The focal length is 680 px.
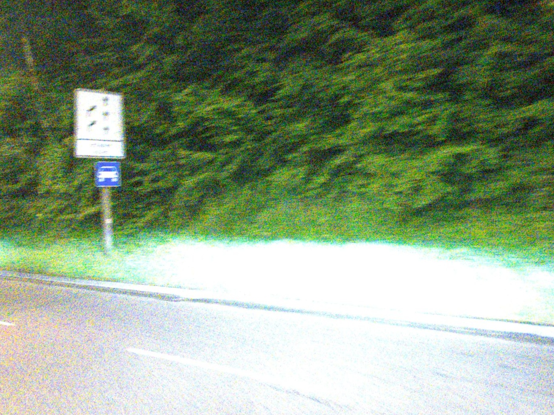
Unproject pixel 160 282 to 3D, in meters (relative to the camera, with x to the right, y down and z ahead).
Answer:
(-2.34, 1.45, 13.96)

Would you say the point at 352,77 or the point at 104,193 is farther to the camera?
the point at 104,193

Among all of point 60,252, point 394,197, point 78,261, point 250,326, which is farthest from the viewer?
point 60,252

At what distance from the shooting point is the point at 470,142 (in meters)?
12.6

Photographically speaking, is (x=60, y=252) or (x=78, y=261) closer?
(x=78, y=261)

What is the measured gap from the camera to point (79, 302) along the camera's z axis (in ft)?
41.4

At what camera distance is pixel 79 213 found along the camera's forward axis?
69.1ft

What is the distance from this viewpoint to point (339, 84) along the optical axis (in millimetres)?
14386

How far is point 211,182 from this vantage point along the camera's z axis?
17.6 m

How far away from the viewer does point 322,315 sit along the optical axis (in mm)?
10550

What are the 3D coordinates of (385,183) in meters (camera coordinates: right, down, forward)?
(2.04, -0.42, 12.81)

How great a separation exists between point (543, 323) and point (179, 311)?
18.8ft

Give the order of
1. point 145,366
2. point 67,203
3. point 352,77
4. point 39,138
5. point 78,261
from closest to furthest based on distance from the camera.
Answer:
1. point 145,366
2. point 352,77
3. point 78,261
4. point 67,203
5. point 39,138

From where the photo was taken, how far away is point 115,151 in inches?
691

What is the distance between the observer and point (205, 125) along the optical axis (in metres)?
17.5

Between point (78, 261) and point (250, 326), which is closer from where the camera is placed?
point (250, 326)

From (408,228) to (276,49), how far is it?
6.19m

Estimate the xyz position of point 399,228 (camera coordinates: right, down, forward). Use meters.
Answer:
(2.46, 0.41, 13.65)

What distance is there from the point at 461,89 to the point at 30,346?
9.03 meters

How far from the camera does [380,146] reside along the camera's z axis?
13952mm

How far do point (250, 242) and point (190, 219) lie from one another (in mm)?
3195

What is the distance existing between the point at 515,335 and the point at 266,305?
176 inches

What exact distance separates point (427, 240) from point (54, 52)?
55.7 feet
